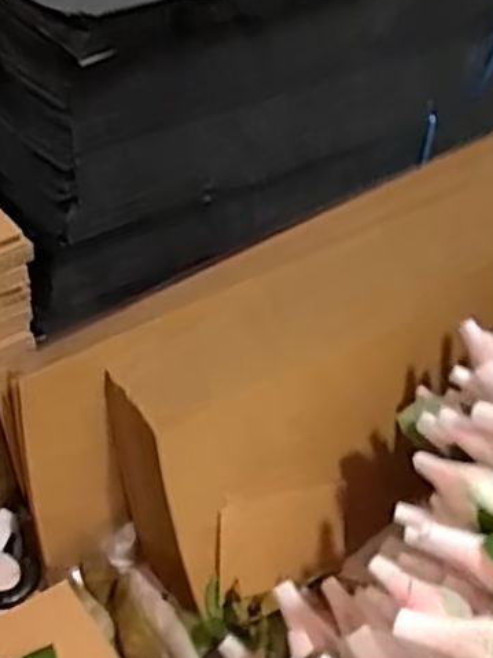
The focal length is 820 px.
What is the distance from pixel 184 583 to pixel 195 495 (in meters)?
0.069

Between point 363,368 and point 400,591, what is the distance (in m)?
0.257

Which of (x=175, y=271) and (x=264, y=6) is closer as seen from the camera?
(x=264, y=6)

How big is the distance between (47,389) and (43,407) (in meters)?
0.016

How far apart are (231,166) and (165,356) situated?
152 millimetres

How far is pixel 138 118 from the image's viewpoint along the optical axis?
52.6 cm

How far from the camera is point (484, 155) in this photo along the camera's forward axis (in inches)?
33.37

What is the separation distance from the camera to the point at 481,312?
81.6 cm

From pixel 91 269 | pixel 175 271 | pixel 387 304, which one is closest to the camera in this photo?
pixel 91 269

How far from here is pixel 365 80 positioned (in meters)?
0.674

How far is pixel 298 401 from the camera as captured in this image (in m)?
0.713

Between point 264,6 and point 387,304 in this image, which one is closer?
point 264,6

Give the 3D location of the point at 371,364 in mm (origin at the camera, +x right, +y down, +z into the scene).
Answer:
(109, 34, 755)

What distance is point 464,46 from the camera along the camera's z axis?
0.741 metres

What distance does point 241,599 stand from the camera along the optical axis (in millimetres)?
662

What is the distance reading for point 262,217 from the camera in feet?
2.269

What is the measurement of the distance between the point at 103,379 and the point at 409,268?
0.331m

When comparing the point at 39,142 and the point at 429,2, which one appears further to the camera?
the point at 429,2

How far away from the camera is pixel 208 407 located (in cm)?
65.9

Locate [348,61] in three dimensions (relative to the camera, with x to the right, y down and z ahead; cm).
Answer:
(7.3, -19.9, 64.0)

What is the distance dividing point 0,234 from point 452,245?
17.85 inches

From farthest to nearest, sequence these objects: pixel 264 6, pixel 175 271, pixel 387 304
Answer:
pixel 387 304 > pixel 175 271 > pixel 264 6

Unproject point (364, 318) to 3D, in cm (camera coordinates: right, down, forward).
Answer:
(10.3, -0.8, 75.8)
